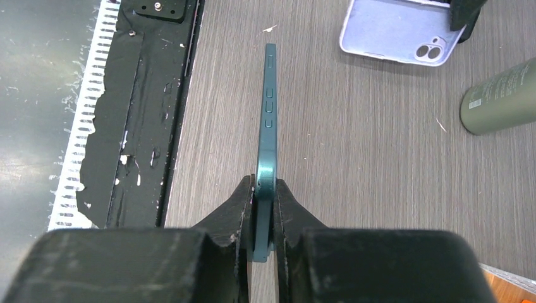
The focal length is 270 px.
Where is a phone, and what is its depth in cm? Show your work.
Pixel: (397, 31)
Opposite edges: (343, 21), (459, 37)
Apparent span = sqrt((459 - 343)^2 + (37 - 21)^2) = 117 px
Actual span: about 15.0 cm
Distance from the camera = focal length * actual span / apparent span = 270 * 15.0 / 117 = 34.6 cm
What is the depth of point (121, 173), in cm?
35.2
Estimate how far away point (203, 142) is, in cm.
36.9
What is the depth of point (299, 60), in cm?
40.0
